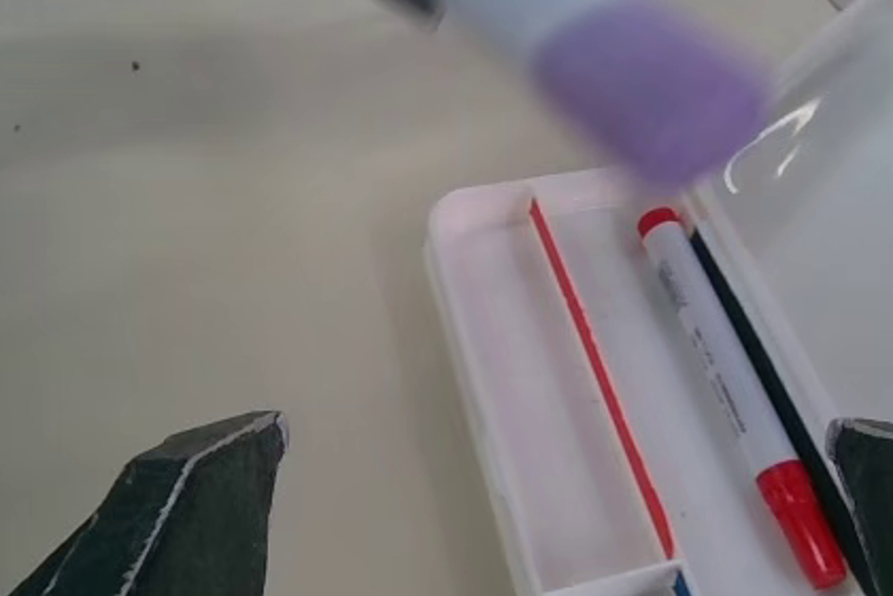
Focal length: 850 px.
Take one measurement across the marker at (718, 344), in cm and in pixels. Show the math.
Real size ≈ 12.5 cm
Endpoints: (654, 209), (833, 586)
Size in pixels = √((833 - 654)² + (586 - 209)²) = 417 px
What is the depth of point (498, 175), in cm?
30.1
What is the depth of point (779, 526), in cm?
22.7
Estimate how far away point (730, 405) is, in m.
0.24
